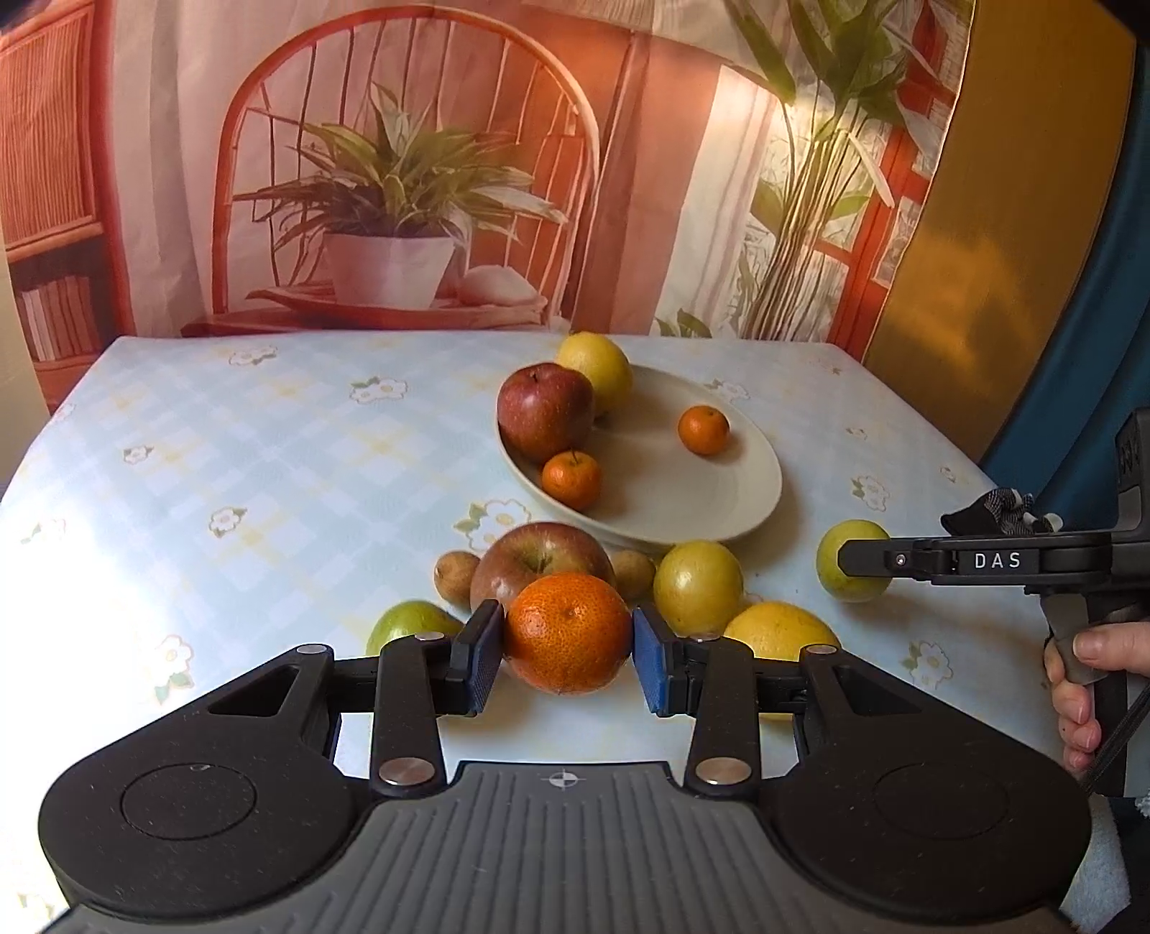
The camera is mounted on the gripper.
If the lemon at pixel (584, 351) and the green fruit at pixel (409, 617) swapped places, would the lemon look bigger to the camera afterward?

Yes.

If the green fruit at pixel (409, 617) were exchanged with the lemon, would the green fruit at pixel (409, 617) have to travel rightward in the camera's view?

Yes.

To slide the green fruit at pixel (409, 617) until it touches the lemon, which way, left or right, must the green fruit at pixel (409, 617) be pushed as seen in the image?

Right.

